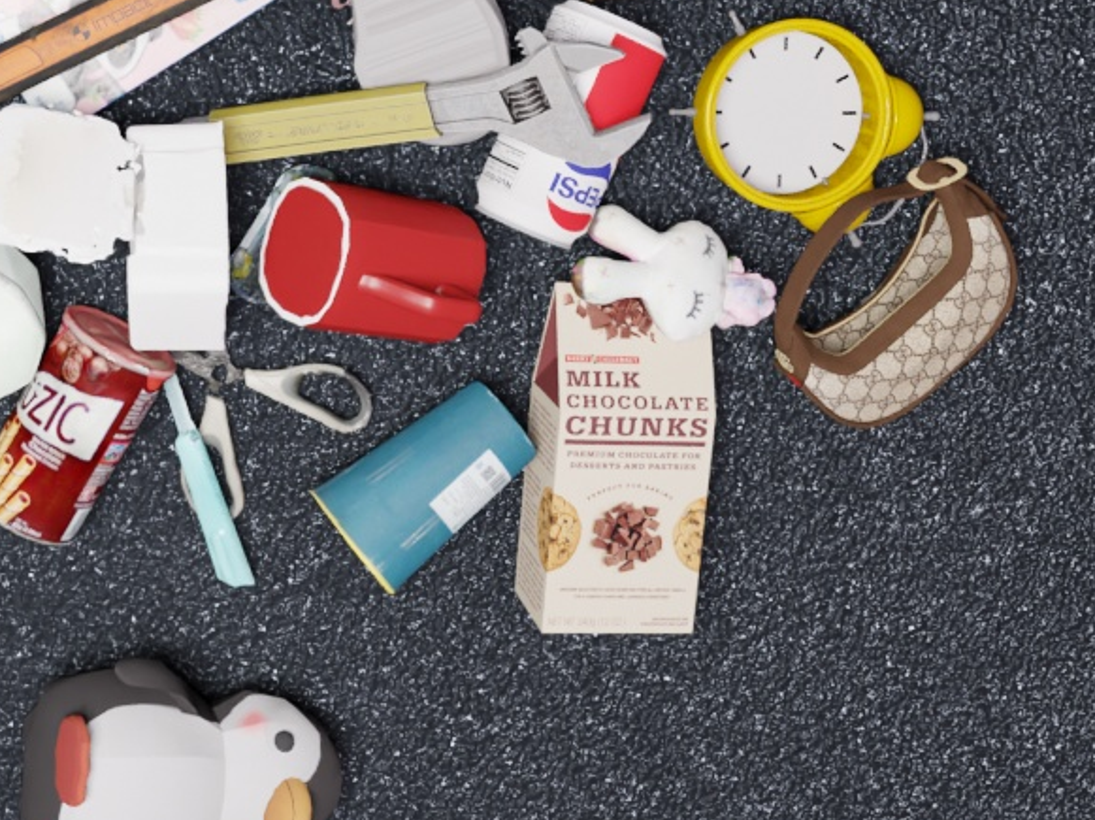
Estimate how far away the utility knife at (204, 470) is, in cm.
103.0
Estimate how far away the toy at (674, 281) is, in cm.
101.7
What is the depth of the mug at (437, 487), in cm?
103.6
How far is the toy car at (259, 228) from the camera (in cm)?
101.0
